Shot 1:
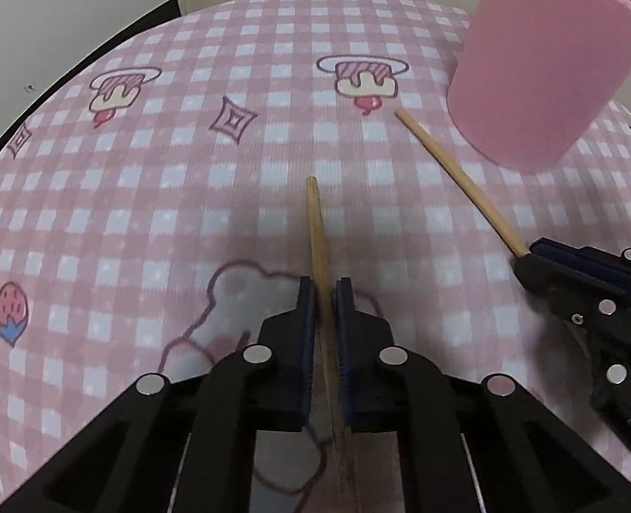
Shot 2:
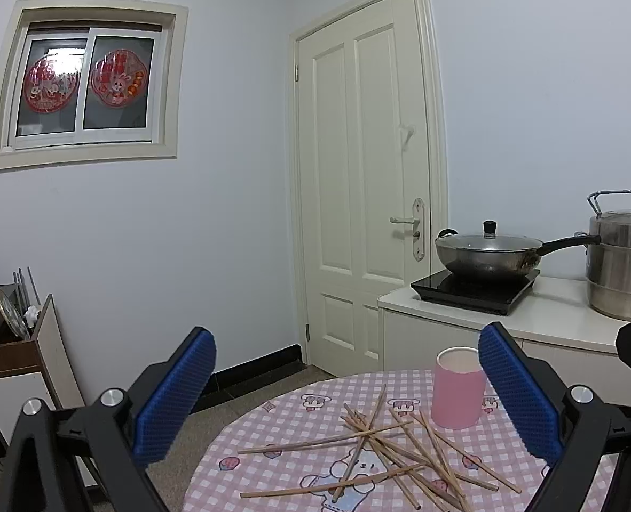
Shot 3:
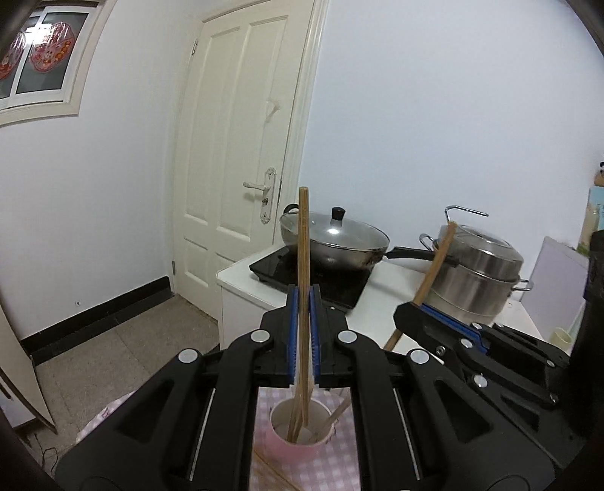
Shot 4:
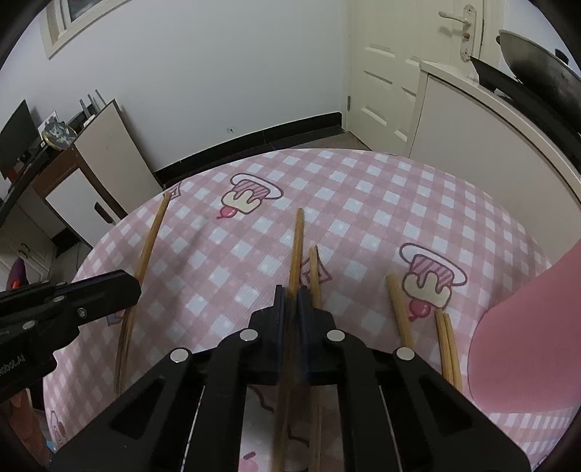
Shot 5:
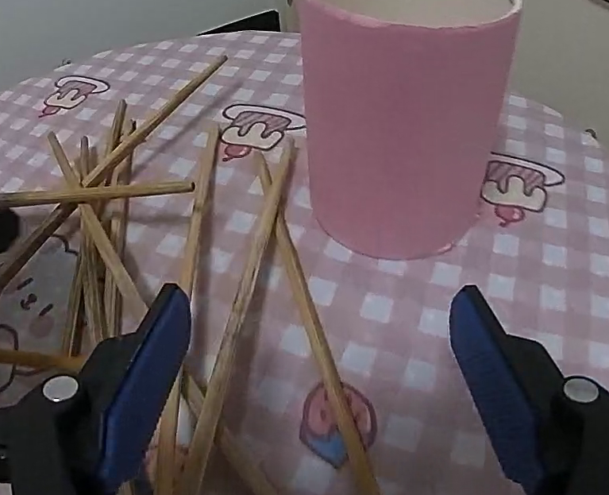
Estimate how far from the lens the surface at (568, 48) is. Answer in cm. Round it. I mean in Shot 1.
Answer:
approx. 9cm
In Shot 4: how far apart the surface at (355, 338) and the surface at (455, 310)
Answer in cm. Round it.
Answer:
approx. 8cm
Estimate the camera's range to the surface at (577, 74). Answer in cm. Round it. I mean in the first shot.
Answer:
approx. 9cm
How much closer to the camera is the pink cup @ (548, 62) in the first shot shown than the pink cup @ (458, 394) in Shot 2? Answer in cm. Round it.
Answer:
31cm
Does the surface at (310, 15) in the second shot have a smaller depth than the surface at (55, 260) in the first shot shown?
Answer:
no
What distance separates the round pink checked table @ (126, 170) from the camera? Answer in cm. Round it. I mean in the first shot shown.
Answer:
approx. 15cm
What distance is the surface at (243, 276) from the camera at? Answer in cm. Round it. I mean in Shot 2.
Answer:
approx. 179cm
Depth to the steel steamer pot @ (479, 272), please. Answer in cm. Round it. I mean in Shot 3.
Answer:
approx. 41cm
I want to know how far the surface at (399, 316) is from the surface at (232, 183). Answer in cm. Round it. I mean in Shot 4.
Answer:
approx. 16cm
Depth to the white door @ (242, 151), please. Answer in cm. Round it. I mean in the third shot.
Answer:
approx. 105cm
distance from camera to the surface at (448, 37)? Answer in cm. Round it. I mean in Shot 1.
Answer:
approx. 20cm
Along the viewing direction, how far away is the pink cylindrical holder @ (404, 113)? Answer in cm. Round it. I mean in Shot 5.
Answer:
approx. 15cm
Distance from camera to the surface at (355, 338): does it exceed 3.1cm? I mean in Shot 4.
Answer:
yes
